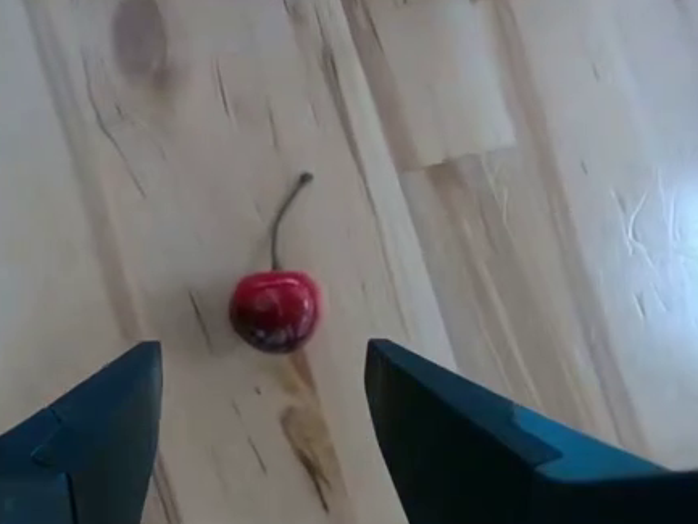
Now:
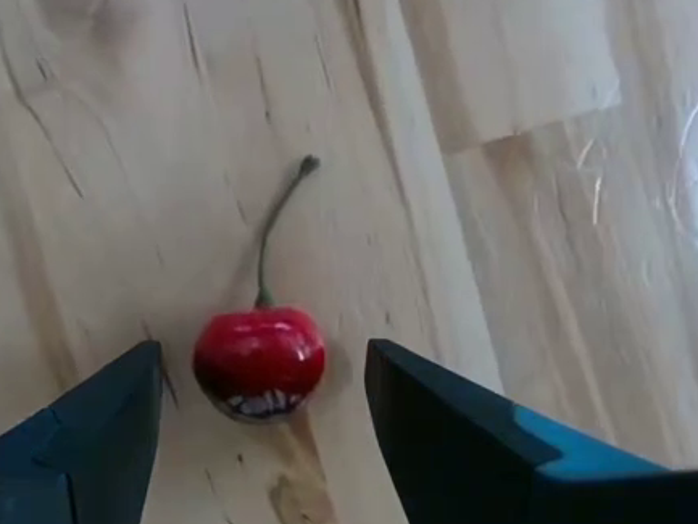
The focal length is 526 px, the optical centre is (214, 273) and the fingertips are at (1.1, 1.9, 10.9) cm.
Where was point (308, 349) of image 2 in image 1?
[310, 300]
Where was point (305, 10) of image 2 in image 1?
[300, 73]
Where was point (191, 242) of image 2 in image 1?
[222, 229]
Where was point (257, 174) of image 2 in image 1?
[268, 183]
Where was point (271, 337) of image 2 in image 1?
[284, 289]
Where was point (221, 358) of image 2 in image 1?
[249, 303]
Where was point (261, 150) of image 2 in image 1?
[271, 167]
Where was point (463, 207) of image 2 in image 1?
[413, 210]
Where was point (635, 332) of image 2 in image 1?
[540, 304]
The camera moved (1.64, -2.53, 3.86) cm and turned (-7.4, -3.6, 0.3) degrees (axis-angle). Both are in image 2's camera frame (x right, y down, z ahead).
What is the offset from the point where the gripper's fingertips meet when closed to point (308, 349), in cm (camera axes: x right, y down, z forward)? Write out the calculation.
Same point in image 1: (310, 300)
Lens distortion: small
Without the rotation = (310, 300) rotated by (7.4, 3.6, -0.3) degrees = (345, 231)
Shift in y = 231 - 349 = -118 px
Pixels from centre = 231 - 273 = -42 px
Depth = (focal length · move down - pixels from centre · move ahead) / shift = (526 · (-2.53) - (-42) · 3.86) / (-118) = (-1330.78 - (-162.12)) / (-118) = -1168.66 / (-118) = 9.9 cm
Right of the camera = (x - centre x) · depth / focal length = (308 - 214) · 9.9 / 526 = 1.8 cm
Down from the camera = (y - centre y) · depth / focal length = (349 - 273) · 9.9 / 526 = 1.4 cm
From the fingertips = (right, down, depth) - fingertips = (1.8, 1.4, 9.9) - (1.1, 1.9, 10.9) = (0.7, -0.5, -1.0) cm
Would closing now pinch that exact spot? yes
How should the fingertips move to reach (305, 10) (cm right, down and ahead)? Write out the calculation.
Same point in image 1: (300, 73)
Lens distortion: small
Without the rotation = (300, 73) rotated by (7.4, 3.6, -0.3) degrees = (339, -13)
Shift in x = 339 - 305 = 34 px
Pixels from centre = 339 - 214 = 125 px
Depth = (focal length · move right - pixels from centre · move ahead) / shift = (526 · 1.64 - 125 · 3.86) / 34 = (862.64 - 482.5) / 34 = 380.14 / 34 = 11.2 cm
Right of the camera = (x - centre x) · depth / focal length = (305 - 214) · 11.2 / 526 = 1.9 cm
Down from the camera = (y - centre y) · depth / focal length = (10 - 273) · 11.2 / 526 = -5.6 cm
From the fingertips = (right, down, depth) - fingertips = (1.9, -5.6, 11.2) - (1.1, 1.9, 10.9) = (0.8, -7.5, 0.3) cm
Would closing now pinch that exact spot? no
